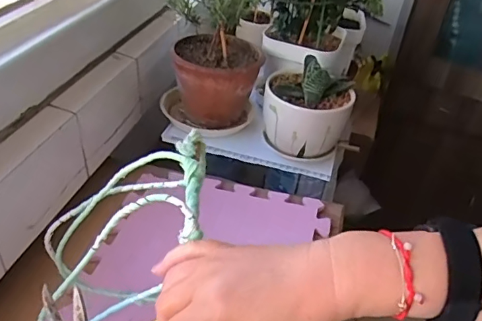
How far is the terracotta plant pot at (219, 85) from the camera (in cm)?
84.8
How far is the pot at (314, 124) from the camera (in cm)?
80.4
